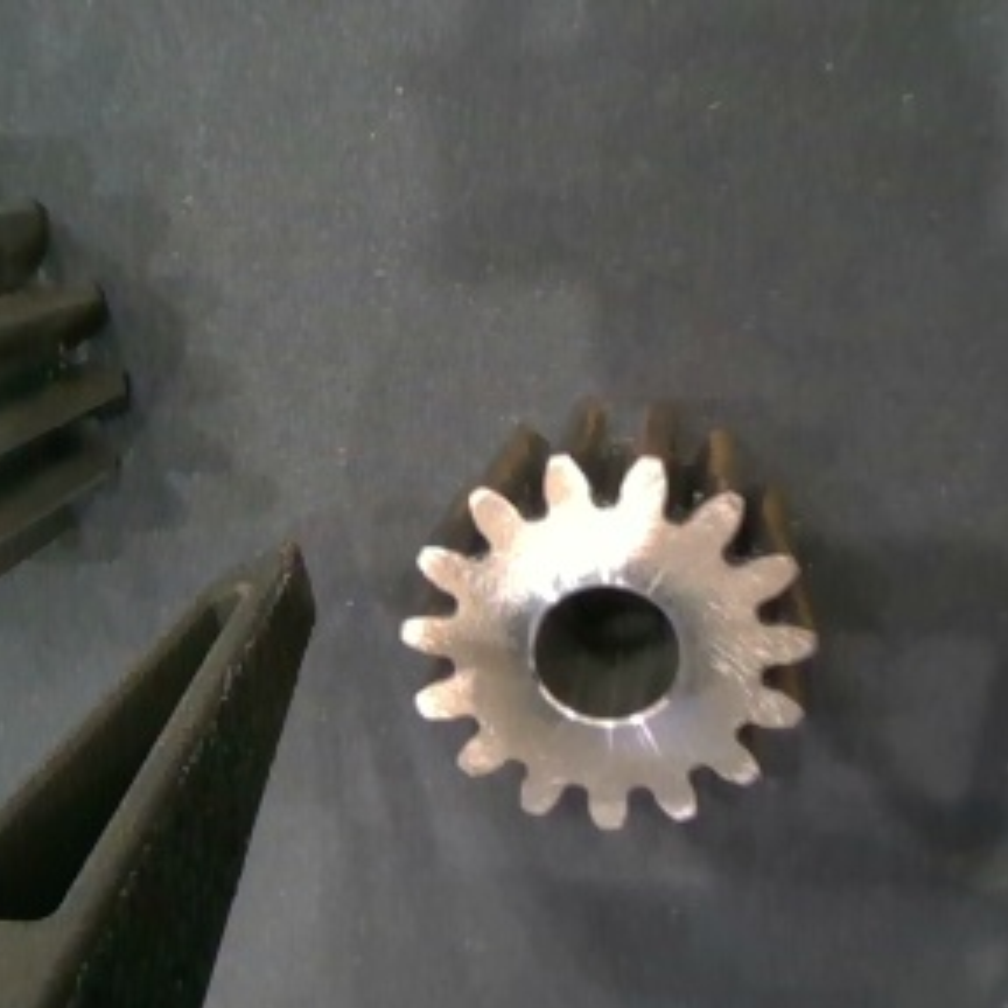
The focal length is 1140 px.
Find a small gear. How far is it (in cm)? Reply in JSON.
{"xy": [617, 652], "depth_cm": 13.8}
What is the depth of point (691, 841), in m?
0.156
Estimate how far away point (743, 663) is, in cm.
11.7
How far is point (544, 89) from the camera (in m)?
0.118
